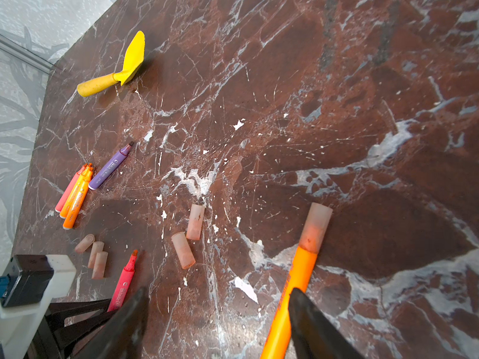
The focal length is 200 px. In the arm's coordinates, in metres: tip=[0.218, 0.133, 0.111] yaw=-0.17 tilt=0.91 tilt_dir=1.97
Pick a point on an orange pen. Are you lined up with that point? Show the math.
Orange pen: at (296, 279)
Spot straight below the gripper: (280, 269)
Offset right in the image ~ 0.016 m
Offset up in the image ~ -0.004 m
Image right, in the arm's axes = (cos(yaw), sin(yaw)) = (cos(-0.17), sin(-0.17)) = (0.986, -0.169)
Image up, in the arm's axes = (-sin(yaw), cos(yaw)) = (0.169, 0.986)
Move = offset right * image right + offset up * image up = 0.016 * (0.986, -0.169) + (-0.004) * (0.169, 0.986) = (0.015, -0.007) m
Goal = tip + move = (0.218, 0.133) + (0.015, -0.007) = (0.233, 0.126) m
Distance to move = sqrt(0.015**2 + (-0.007)**2) = 0.017 m
Lined up (within 0.02 m)? 0.017 < 0.02, so yes
